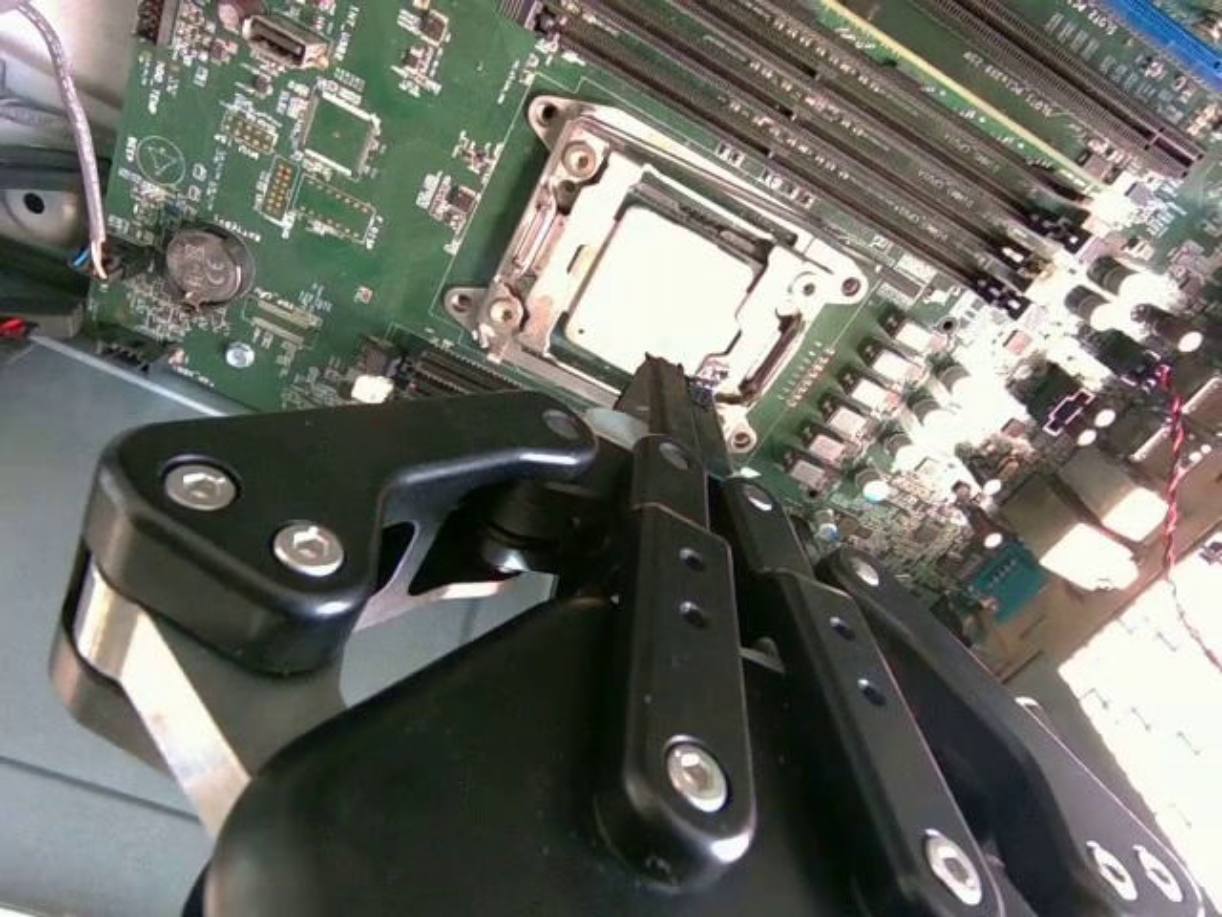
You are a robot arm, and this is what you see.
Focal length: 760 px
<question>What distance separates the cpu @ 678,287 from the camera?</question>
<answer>20.4 centimeters</answer>
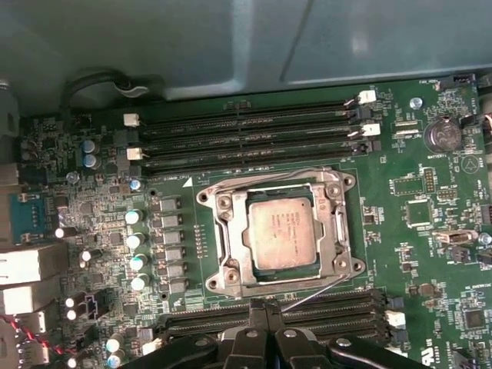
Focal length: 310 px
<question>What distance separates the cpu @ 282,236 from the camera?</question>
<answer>18.8 centimeters</answer>
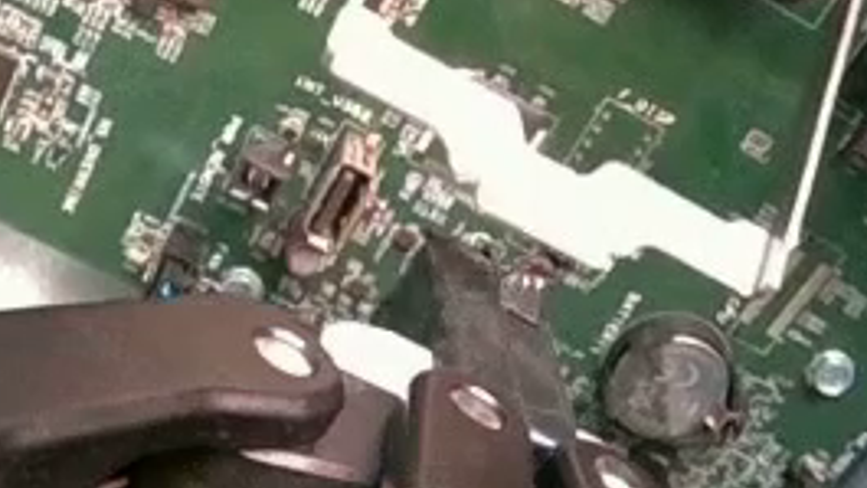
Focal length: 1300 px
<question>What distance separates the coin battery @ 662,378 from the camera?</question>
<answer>21.6 centimeters</answer>
